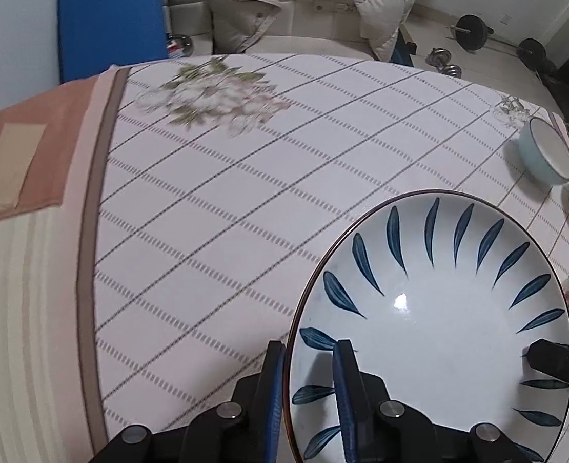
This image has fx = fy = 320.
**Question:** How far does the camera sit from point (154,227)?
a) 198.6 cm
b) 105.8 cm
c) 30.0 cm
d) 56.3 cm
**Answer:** c

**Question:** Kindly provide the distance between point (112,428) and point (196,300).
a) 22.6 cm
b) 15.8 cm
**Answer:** b

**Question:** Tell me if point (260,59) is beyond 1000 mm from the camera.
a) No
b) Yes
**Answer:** a

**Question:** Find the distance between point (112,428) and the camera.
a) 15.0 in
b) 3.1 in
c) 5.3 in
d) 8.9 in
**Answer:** d

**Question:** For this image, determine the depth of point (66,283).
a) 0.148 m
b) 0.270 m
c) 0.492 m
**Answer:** b

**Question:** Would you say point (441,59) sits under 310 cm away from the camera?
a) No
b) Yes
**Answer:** b

